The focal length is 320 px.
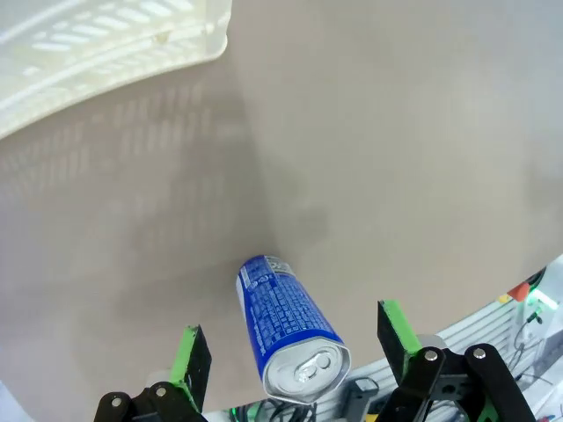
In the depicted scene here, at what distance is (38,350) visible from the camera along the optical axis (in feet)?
0.865

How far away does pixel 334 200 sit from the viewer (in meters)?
0.299

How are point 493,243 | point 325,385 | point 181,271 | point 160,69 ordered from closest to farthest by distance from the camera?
point 325,385 < point 160,69 < point 181,271 < point 493,243

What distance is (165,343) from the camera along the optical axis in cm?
29.9

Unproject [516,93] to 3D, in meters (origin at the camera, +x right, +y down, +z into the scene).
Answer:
(0.309, -0.182, 0.325)

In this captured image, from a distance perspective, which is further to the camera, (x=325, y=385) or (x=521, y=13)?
(x=521, y=13)

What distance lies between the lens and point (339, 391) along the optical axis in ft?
1.769

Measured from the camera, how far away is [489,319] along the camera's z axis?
62.8 centimetres

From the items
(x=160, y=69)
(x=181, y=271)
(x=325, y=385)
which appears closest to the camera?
(x=325, y=385)

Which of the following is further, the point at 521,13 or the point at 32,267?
the point at 521,13

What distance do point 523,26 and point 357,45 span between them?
0.308m

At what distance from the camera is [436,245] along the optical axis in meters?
0.348

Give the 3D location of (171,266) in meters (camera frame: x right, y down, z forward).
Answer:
(-0.107, 0.036, 0.278)

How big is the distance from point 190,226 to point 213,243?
2.6cm

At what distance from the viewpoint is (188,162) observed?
256mm

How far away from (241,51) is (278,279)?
18.9 centimetres

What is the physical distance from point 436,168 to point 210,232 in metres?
0.245

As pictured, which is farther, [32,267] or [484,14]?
[484,14]

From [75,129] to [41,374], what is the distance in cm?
29.2

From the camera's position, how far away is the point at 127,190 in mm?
249

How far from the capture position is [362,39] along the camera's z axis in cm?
26.0

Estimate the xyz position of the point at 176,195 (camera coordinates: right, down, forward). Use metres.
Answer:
(-0.097, -0.028, 0.262)

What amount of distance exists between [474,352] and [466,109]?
0.318 metres
